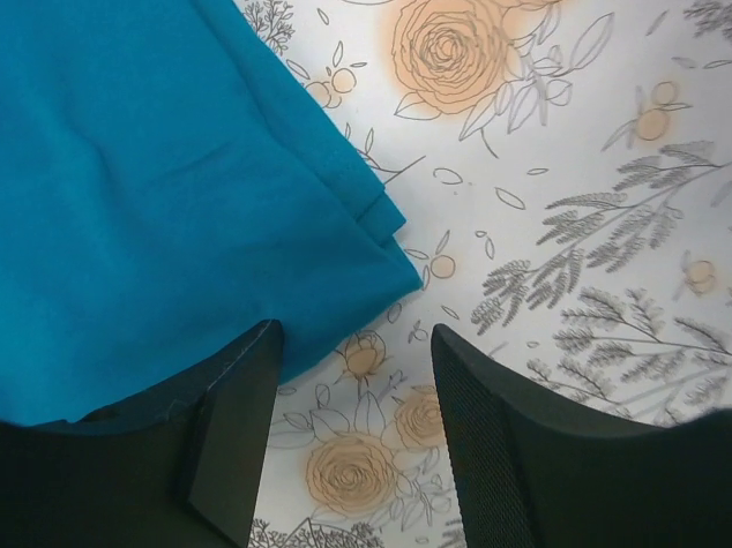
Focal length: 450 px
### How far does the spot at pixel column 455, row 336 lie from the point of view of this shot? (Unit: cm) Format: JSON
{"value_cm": 12.9}

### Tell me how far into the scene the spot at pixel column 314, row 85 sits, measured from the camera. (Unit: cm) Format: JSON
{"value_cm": 15.8}

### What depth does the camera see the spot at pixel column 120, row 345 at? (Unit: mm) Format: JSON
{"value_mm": 148}

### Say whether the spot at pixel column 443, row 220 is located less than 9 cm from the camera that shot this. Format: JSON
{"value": false}

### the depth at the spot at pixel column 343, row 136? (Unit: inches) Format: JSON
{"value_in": 6.1}

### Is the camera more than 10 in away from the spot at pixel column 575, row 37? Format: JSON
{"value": false}

